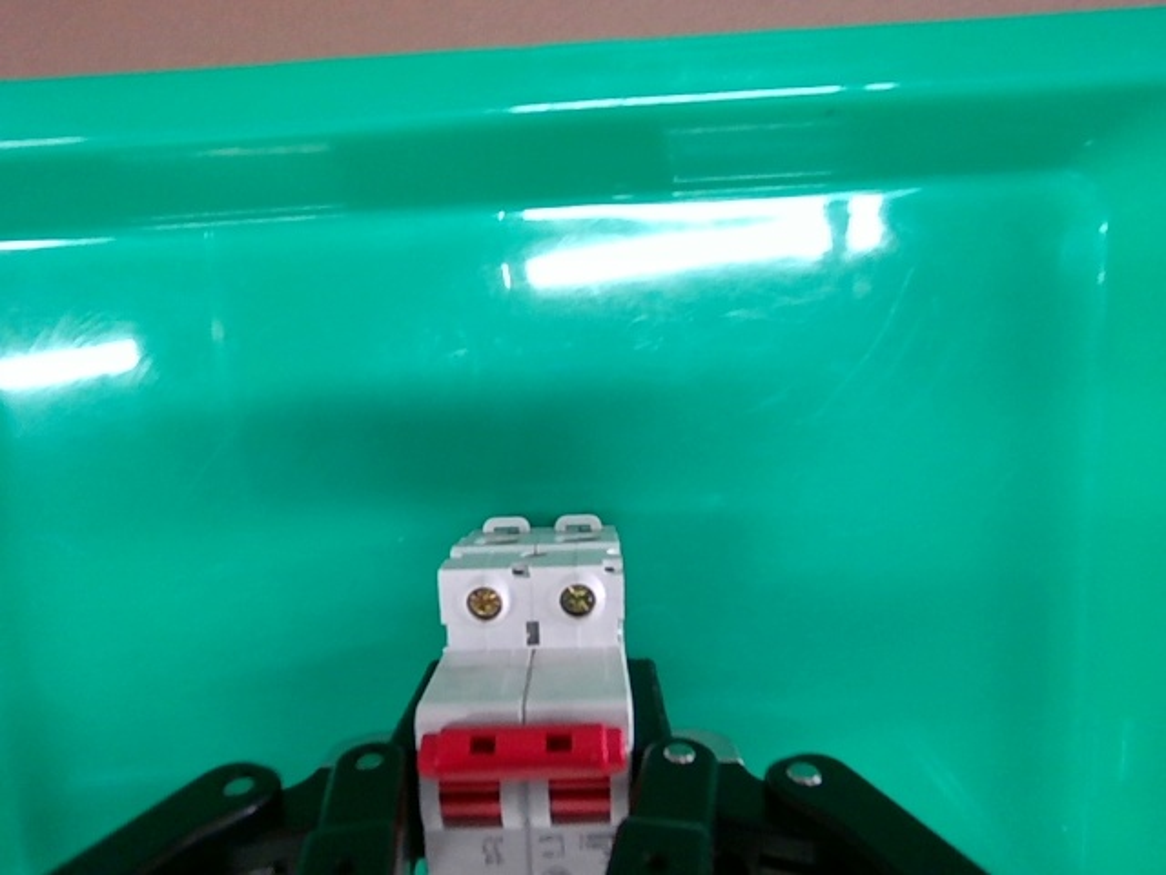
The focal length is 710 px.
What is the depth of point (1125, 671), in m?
0.17
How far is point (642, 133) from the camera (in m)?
0.15
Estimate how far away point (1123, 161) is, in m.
0.15
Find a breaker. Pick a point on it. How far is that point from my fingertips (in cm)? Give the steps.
Where the fingertips would meet: pixel (541, 697), depth ≈ 16.4 cm
Breaker: pixel (523, 710), depth ≈ 11.8 cm
Forward = object depth − fingertip depth = 11.8 − 16.4 = -4.6 cm
Right of the fingertips ≈ 0.0 cm
Down from the fingertips ≈ -1.5 cm
Straight-line distance = √(forward² + right² + down²) = √((-4.6)² + 0.0² + (-1.5)²) = 4.8 cm
